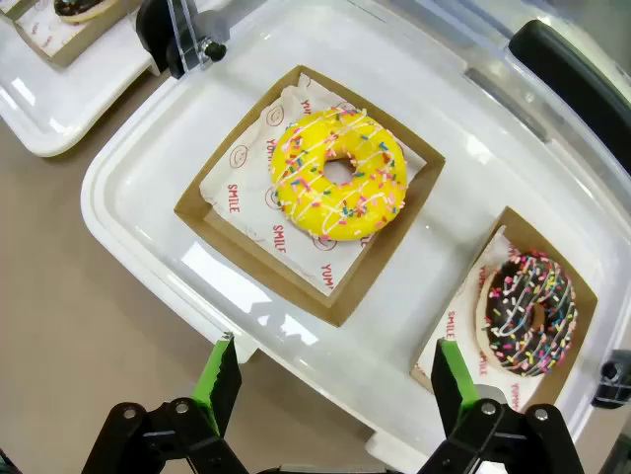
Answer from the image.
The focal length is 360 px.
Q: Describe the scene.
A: A white plastic container holds two frosted donuts with sprinkles, each in a paper-lined cardboard tray. Part of another white container with a dark donut shows at the top left. Black gripper fingers with green parts reach in from the bottom.
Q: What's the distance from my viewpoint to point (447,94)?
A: 28.4 cm.
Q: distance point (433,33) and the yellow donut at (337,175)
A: 17.6 cm.
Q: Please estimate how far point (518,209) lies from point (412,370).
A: 16.2 cm.
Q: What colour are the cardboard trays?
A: Brown
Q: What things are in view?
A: Donuts, cardboard trays, printed paper, white plastic containers, gripper fingers
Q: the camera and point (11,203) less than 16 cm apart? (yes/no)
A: No.
